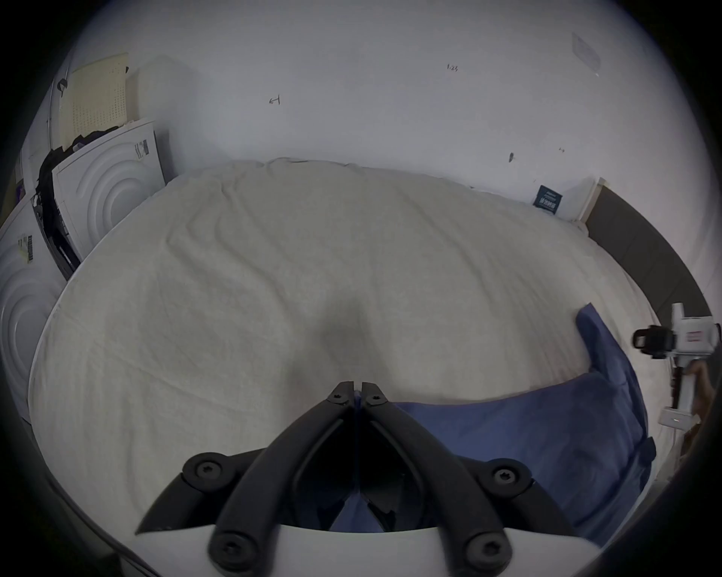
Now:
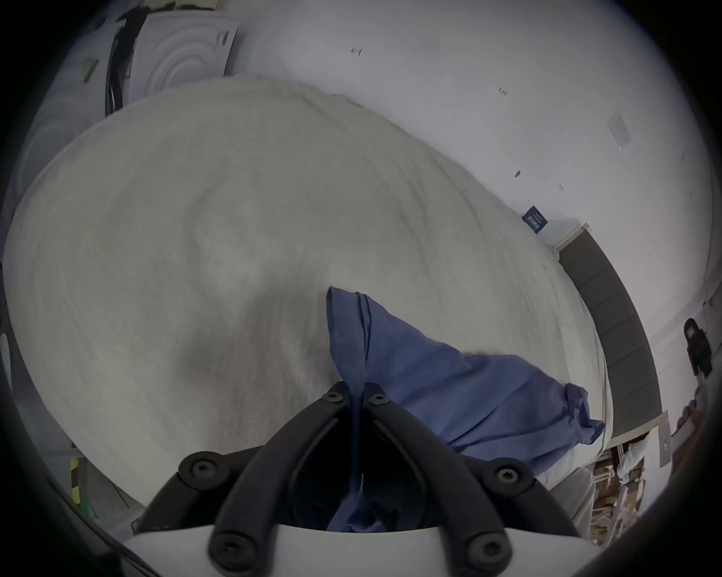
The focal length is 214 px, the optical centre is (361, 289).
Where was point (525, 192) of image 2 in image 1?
[527, 174]
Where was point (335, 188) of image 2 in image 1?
[226, 411]
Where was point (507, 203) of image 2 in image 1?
[510, 196]
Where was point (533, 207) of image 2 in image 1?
[541, 187]
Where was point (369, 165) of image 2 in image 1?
[280, 311]
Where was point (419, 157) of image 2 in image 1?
[381, 208]
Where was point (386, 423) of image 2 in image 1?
on the gripper
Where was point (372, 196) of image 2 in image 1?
[279, 399]
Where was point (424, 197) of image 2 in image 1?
[383, 321]
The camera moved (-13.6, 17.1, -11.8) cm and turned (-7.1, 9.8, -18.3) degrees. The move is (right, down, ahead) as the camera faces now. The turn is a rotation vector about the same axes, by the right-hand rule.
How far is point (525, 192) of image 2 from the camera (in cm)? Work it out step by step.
Same point in image 1: (527, 174)
Lens distortion: too large to triangulate
Depth by eye ~ 86.5 cm
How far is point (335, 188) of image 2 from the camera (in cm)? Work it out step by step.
Same point in image 1: (226, 411)
Lens distortion: too large to triangulate
Depth by eye ~ 24.8 cm
